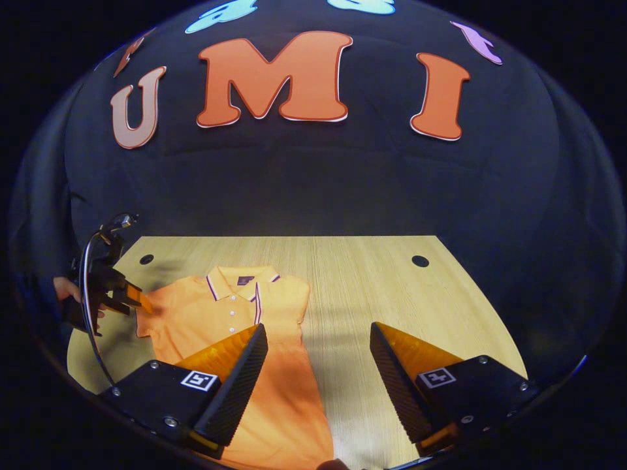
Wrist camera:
farther target (the shirt at (221, 313), the surface at (226, 230)): surface at (226, 230)
true distance the surface at (330, 384) to the table at (390, 294) (cm): 25.7
the table at (390, 294) depth (cm): 42.3
nearer to lens (the surface at (232, 99) / the surface at (232, 211)): surface at (232, 99)
est. distance the shirt at (221, 313) to the surface at (445, 188) (cm): 66.4
camera depth of the surface at (445, 188) (cm): 50.5
the surface at (415, 374) z-depth (cm): 6.9
sensor-to-surface at (160, 309) distance (cm): 34.5
